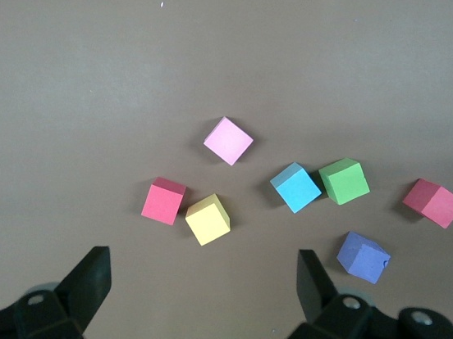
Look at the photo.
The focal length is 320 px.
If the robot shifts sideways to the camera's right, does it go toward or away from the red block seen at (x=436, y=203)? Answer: toward
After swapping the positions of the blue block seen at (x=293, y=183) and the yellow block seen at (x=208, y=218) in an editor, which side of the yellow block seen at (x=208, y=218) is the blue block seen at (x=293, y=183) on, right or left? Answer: left
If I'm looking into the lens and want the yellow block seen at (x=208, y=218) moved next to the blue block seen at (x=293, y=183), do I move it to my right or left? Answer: left
